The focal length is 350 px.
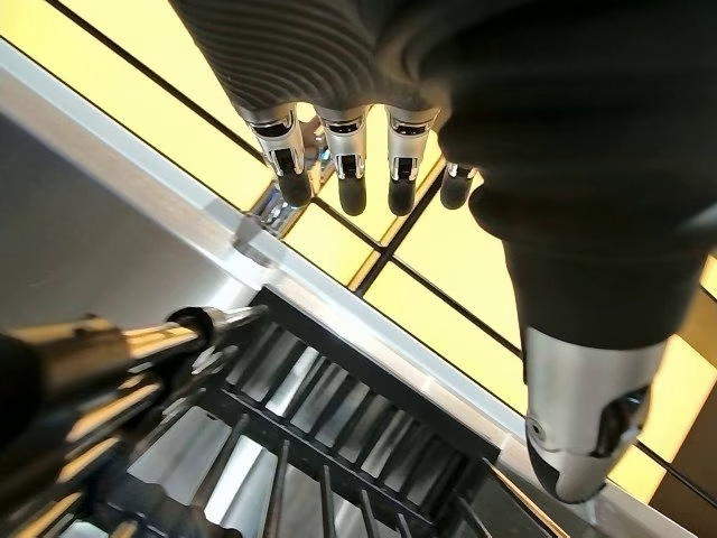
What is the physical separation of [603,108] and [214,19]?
6.4 centimetres

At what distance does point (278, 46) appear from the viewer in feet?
0.20

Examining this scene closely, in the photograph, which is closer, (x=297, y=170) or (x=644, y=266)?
(x=644, y=266)

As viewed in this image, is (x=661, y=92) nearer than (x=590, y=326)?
Yes

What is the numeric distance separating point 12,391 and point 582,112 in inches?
3.18

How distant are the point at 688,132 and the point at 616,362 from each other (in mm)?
39

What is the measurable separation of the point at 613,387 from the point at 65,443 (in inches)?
3.84

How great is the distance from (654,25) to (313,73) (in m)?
0.05

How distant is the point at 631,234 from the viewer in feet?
0.14

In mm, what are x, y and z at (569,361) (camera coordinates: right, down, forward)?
(38, 14, 66)

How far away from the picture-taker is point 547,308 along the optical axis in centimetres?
6.1

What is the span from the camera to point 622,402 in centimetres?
6.7

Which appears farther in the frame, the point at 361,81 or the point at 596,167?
the point at 361,81

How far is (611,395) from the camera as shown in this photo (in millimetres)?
67

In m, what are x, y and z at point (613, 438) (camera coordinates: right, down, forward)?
(0.053, 0.032, 0.075)

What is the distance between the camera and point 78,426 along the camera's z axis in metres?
0.06

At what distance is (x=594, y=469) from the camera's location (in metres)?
0.09

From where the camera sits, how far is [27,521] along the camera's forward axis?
71mm

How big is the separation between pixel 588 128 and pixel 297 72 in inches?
2.04

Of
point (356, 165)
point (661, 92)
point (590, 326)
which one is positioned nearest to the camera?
point (661, 92)

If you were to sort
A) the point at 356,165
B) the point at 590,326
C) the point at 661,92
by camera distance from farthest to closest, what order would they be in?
the point at 356,165
the point at 590,326
the point at 661,92

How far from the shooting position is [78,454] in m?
0.07

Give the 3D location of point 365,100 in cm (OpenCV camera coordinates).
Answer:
(0.0, -3.8, 7.1)
